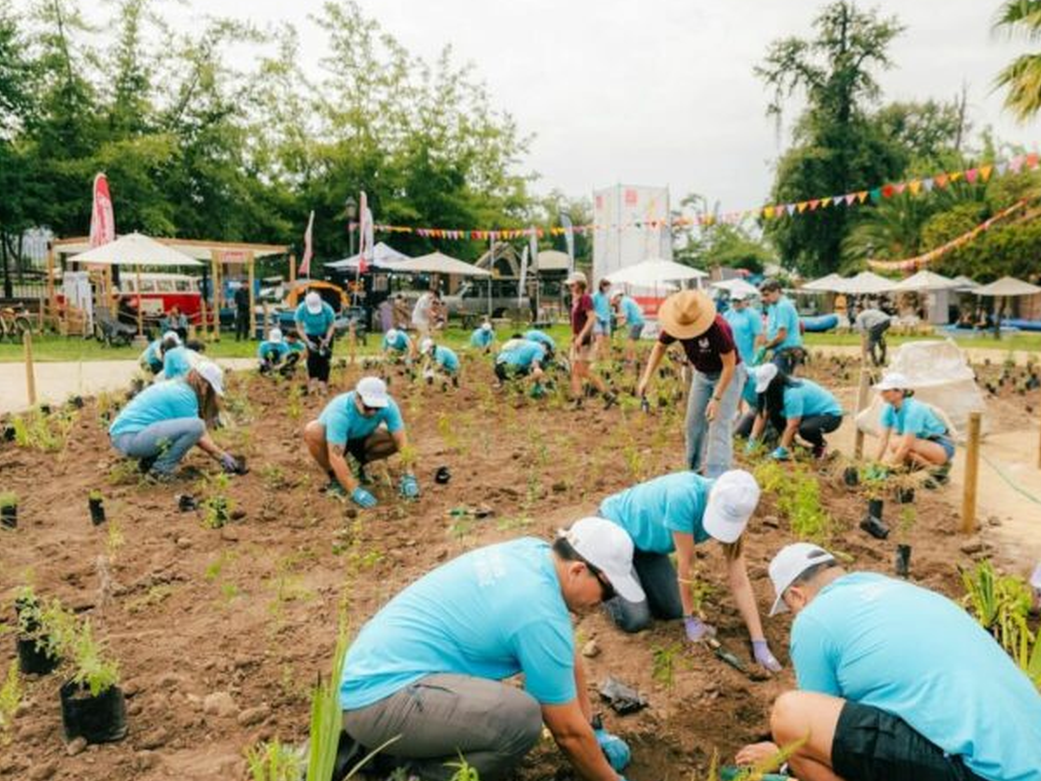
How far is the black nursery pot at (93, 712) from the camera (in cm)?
300.2
